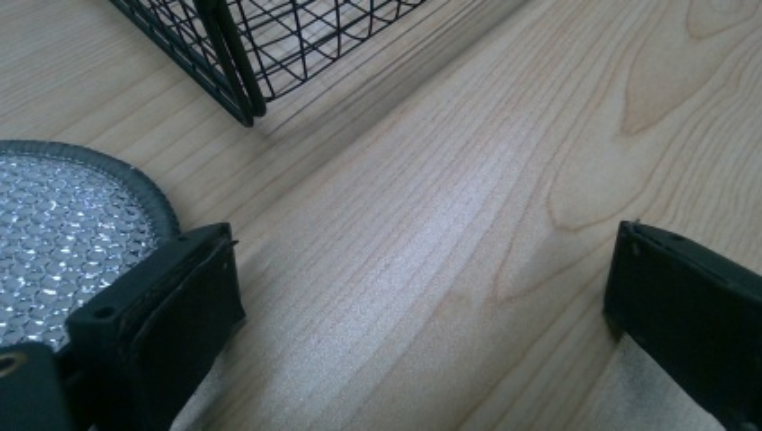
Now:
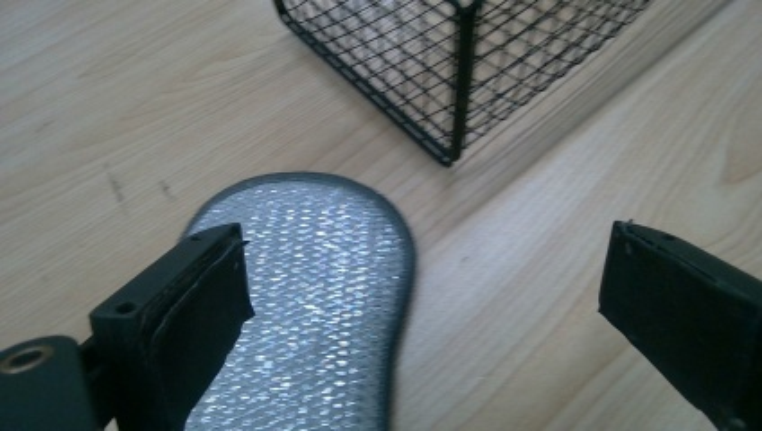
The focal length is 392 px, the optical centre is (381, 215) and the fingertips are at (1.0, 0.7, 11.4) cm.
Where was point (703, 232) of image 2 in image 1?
[601, 200]
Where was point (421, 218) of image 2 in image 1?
[212, 204]
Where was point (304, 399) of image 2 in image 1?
out of view
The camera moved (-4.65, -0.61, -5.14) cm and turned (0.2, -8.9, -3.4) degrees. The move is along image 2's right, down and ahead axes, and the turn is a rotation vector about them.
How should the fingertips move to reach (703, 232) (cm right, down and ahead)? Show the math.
Match in image 1: (601, 200)
Lens distortion: small
Without the rotation = (601, 200) rotated by (-0.2, 8.9, 3.4) degrees = (690, 216)
Parallax in y = 216 − 232 = -16 px
Pixels from centre = 216 − 215 = 1 px
Depth = (focal length × move down − pixels from centre × move ahead) ÷ parallax = (392 × (-0.61) − 1 × (-5.14)) ÷ (-16) = (-239.12 − (-5.14)) ÷ (-16) = -233.98 ÷ (-16) = 14.6 cm
Right of the camera ≈ 12.2 cm
Down from the camera ≈ 0.6 cm
Offset = (right, down, depth) − fingertips = (12.2, 0.6, 14.6) − (1.0, 0.7, 11.4) = (11.2, -0.1, 3.2) cm
Would closing now pinch that exact spot? no
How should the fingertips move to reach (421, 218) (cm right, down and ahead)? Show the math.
Match in image 1: (212, 204)
Lens distortion: small
Without the rotation = (212, 204) rotated by (-0.2, 8.9, 3.4) degrees = (281, 198)
Parallax in x = 281 − 421 = -140 px
Pixels from centre = 281 − 381 = -100 px
Depth = (focal length × move right − pixels from centre × move ahead) ÷ parallax = (392 × (-4.65) − (-100) × (-5.14)) ÷ (-140) = (-1822.8 − 514) ÷ (-140) = -2336.8 ÷ (-140) = 16.7 cm
Right of the camera = (x − centre x) × depth ÷ focal length = (421 − 381) × 16.7 ÷ 392 = 1.7 cm
Down from the camera = (y − centre y) × depth ÷ focal length = (218 − 215) × 16.7 ÷ 392 = 0.1 cm
Offset = (right, down, depth) − fingertips = (1.7, 0.1, 16.7) − (1.0, 0.7, 11.4) = (0.7, -0.6, 5.3) cm
Would closing now pinch that exact spot? no
